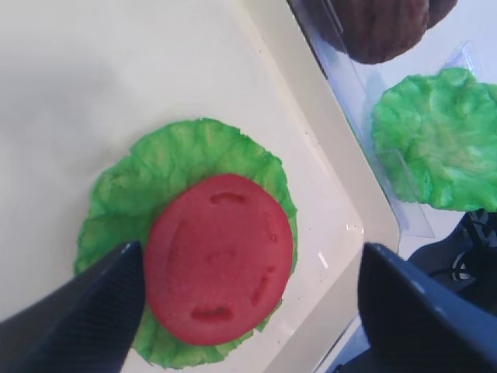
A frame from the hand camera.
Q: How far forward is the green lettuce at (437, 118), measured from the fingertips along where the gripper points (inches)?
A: 5.9 inches
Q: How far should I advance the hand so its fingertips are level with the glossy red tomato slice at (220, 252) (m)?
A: 0.046 metres
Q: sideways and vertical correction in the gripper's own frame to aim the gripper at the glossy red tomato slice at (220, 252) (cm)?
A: left: 1.4 centimetres / down: 2.9 centimetres
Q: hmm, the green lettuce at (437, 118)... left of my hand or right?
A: right
